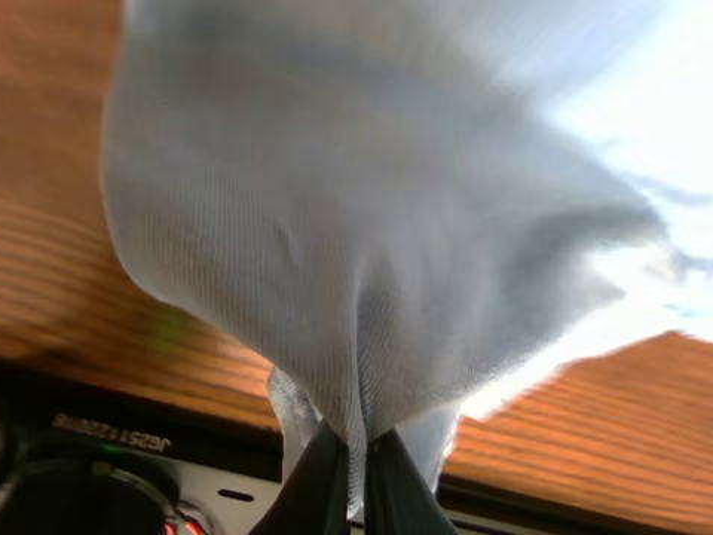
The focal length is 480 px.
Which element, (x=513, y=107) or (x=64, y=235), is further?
(x=64, y=235)

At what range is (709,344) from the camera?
0.194 m

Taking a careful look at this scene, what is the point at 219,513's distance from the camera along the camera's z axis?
0.222 meters

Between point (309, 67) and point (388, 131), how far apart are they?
3.0 centimetres

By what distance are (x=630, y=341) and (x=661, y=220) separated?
0.176 feet

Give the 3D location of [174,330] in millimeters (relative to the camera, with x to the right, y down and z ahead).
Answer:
(-73, 25, 194)

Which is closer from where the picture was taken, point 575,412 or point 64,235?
point 64,235

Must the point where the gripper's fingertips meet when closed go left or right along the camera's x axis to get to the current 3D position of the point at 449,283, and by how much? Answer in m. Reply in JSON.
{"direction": "right", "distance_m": 0.033}

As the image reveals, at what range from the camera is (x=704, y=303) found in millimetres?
182

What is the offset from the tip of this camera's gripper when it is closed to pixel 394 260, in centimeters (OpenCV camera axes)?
(1.3, -3.6, 6.9)

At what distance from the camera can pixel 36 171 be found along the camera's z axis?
0.157 meters

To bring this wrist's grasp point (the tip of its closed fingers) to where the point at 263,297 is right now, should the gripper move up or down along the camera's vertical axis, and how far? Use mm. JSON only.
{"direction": "up", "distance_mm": 24}

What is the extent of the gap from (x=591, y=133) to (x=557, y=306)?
6.3cm

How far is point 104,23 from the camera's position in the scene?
132 mm

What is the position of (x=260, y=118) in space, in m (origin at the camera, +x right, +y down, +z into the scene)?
(-0.029, -0.046, 0.148)

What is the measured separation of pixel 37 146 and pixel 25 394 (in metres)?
0.101

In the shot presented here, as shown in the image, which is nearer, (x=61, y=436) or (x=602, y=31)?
(x=602, y=31)

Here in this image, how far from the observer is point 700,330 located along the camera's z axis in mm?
189

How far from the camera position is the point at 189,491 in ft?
0.697

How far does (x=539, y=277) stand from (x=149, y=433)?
0.167 meters

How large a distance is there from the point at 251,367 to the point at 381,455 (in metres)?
0.140

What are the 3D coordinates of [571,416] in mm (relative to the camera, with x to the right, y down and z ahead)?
(99, 69, 220)

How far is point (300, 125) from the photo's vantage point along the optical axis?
0.150 meters

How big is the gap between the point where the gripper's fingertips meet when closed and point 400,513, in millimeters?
37

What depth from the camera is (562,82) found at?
0.463 ft

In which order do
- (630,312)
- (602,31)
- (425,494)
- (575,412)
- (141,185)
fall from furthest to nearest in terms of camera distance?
(575,412) → (630,312) → (141,185) → (602,31) → (425,494)

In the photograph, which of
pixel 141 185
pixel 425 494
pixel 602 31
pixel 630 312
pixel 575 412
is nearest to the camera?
pixel 425 494
